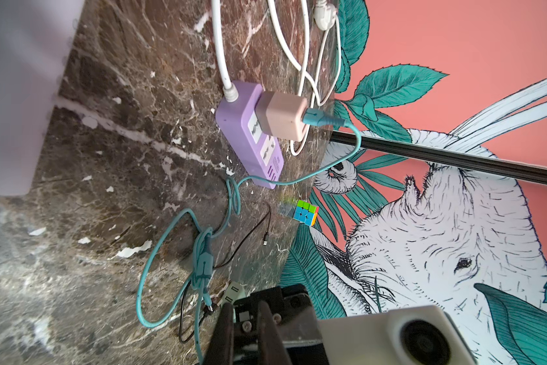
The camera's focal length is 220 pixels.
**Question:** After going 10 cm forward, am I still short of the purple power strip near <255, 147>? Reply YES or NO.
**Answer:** YES.

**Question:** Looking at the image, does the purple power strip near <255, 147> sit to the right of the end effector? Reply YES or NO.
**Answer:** YES.

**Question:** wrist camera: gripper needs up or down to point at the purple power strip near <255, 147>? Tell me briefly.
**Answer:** The answer is up.

